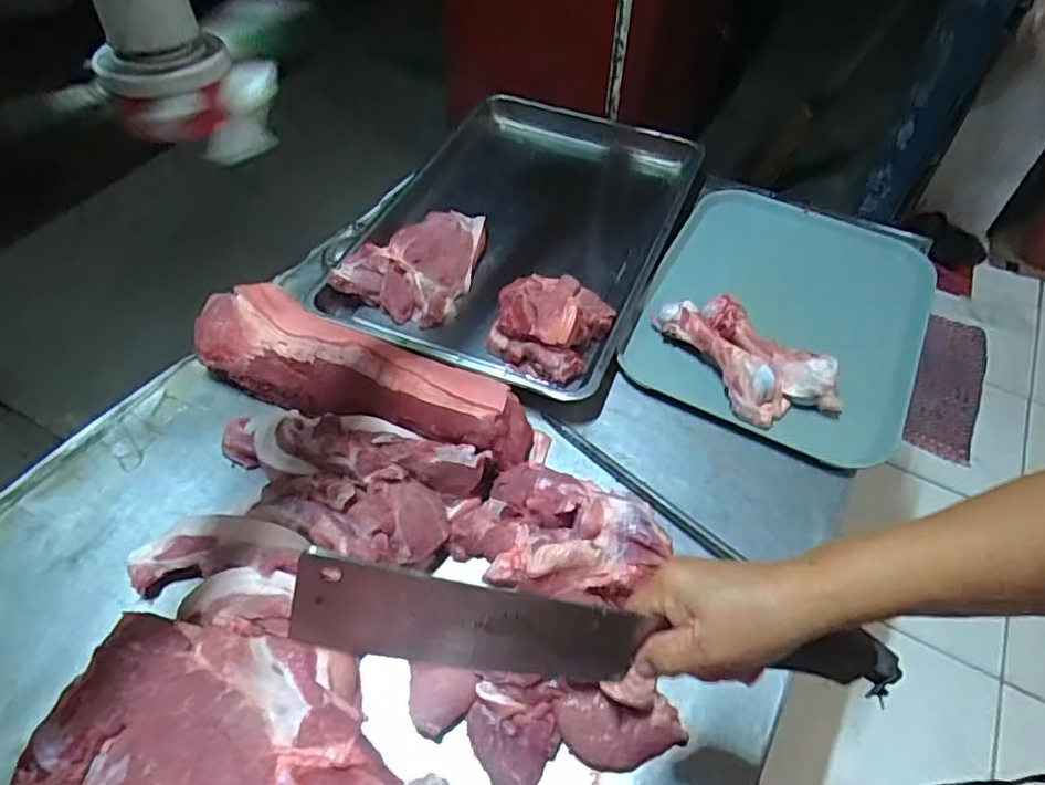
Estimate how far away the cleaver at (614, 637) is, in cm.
42.0
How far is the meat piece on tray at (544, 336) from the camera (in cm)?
83.2
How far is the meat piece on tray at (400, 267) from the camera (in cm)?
91.4
